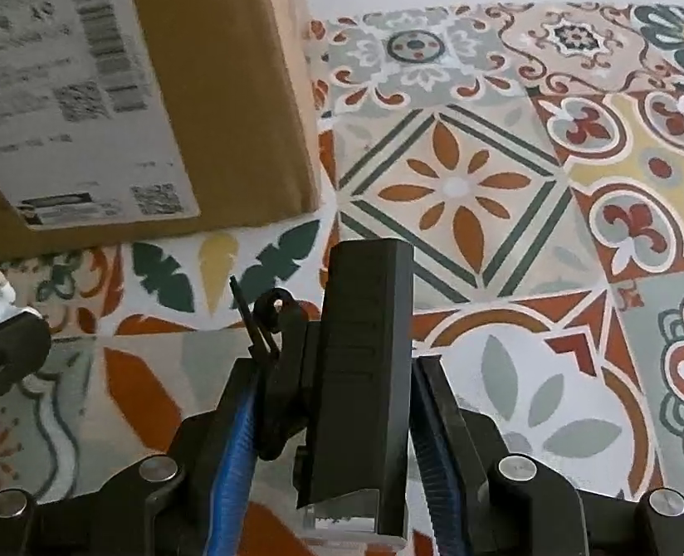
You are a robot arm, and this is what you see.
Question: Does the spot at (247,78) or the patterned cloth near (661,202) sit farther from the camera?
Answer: The patterned cloth near (661,202), it's more distant.

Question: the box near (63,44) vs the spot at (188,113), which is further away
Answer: It's the spot at (188,113).

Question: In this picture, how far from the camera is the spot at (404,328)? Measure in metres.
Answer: Close to 0.110 m.

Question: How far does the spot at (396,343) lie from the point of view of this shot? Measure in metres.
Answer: Somewhere near 0.107 m.

